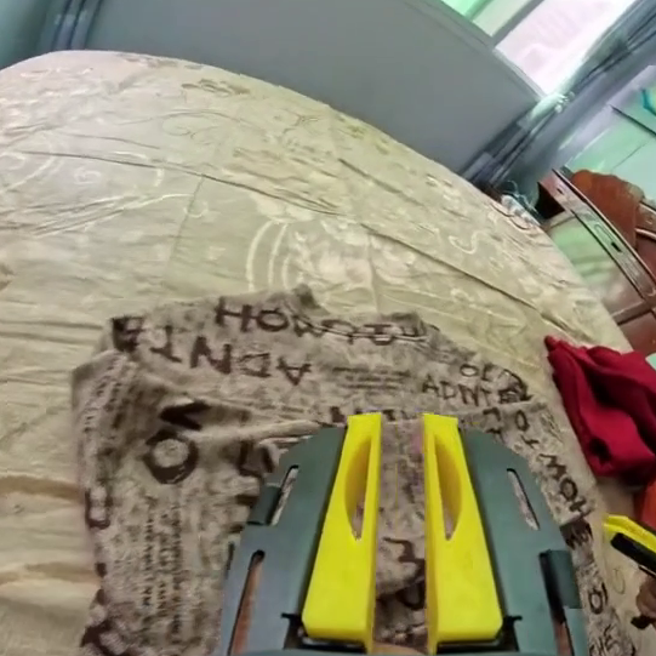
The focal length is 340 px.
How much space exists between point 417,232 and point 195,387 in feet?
1.951

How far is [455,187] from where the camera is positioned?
1255 mm

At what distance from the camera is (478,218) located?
112.7 centimetres

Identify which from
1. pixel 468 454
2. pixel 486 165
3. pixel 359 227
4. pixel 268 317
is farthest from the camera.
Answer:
pixel 486 165

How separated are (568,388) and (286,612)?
2.383 feet

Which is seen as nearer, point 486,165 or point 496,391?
point 496,391

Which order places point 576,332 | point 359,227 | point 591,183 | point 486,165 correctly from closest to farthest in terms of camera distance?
point 359,227, point 576,332, point 591,183, point 486,165

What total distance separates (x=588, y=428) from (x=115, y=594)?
72.0 cm

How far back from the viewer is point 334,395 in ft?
1.086

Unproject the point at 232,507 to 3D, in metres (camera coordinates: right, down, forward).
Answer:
(-0.072, 0.119, 0.213)

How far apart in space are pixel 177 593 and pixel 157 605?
15mm

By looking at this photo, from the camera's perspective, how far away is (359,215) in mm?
637

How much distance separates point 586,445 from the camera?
1.607 ft

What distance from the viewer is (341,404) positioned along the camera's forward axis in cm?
32.7

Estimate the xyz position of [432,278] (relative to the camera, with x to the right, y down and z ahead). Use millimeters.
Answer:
(185, -96, 612)

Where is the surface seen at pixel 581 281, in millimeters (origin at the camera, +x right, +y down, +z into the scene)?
(1067, -269, 1232)

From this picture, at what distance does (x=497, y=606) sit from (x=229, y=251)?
0.426 m

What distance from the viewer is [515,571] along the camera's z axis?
0.052 metres

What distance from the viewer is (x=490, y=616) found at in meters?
0.044

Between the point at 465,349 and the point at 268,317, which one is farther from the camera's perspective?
the point at 465,349

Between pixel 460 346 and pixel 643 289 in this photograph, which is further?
pixel 643 289

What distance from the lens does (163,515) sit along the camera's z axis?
18.3 cm

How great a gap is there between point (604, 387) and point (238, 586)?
0.779 metres
